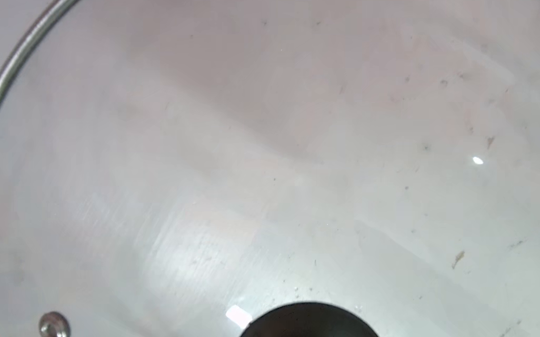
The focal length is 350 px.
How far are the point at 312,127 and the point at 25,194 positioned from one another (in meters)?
0.159

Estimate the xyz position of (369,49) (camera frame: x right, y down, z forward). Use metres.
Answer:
(0.052, -0.056, 0.183)

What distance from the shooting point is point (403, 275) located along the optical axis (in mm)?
193

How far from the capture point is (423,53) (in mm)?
181

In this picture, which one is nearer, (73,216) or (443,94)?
(443,94)

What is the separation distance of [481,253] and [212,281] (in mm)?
156

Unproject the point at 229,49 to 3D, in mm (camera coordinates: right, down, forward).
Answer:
(-18, -55, 190)

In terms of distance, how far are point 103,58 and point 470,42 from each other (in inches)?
7.33

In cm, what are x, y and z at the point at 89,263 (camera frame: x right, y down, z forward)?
(-10.0, 5.1, 21.0)

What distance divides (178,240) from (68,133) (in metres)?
0.076

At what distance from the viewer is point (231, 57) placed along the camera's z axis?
0.190 meters

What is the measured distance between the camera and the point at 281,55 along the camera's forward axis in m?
0.187

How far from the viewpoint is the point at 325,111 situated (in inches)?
7.37

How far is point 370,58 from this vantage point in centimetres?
18.3

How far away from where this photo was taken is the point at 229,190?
0.645 feet

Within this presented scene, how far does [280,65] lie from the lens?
0.188m

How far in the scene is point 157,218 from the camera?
0.202 meters

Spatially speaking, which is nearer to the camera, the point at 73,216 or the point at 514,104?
the point at 514,104

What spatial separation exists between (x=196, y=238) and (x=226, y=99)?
73 mm

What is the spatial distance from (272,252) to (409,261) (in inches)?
3.13
